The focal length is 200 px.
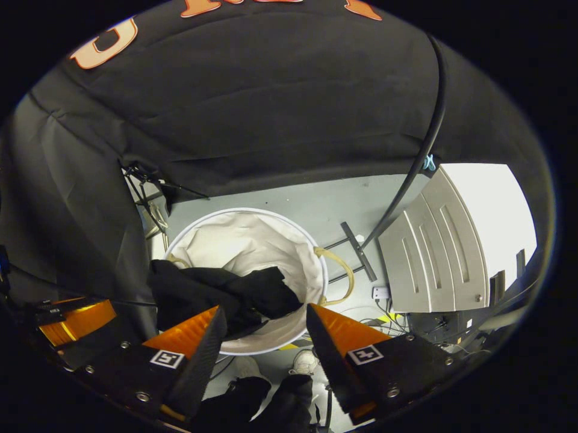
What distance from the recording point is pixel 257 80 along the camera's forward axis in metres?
0.514

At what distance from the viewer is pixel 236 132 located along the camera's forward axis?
75.1cm

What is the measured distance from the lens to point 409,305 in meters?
0.571

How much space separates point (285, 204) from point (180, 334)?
1086 mm

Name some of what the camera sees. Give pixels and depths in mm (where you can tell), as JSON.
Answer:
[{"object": "grey floor", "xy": [331, 207], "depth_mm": 1134}, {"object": "white hamper", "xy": [316, 270]}]

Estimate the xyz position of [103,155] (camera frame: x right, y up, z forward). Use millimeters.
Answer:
(-783, 319, 497)

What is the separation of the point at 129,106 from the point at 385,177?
5.011 feet

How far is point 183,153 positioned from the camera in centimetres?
78.3

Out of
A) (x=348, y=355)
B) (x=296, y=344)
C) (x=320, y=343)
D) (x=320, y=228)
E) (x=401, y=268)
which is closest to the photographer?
(x=348, y=355)

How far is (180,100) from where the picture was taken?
507 mm

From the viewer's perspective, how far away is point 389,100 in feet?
2.139

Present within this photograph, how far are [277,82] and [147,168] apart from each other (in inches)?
31.34

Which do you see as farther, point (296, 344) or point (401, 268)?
point (401, 268)

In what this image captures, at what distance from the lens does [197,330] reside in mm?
93

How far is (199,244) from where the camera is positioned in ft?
1.647

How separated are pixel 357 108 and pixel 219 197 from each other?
1.005 m

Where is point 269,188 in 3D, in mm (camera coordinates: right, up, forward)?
(-120, 200, 1193)

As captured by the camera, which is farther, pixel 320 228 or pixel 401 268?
pixel 320 228
